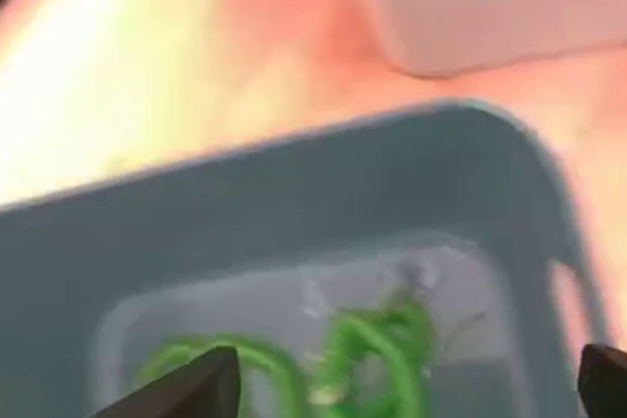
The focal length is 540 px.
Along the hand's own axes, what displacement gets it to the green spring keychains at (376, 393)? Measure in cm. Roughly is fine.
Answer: Left: 0 cm, then down: 6 cm, then forward: 9 cm.
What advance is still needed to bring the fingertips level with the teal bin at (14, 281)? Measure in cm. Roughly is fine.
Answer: 9 cm.
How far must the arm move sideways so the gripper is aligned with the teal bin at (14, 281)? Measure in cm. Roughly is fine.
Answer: Left: 13 cm.
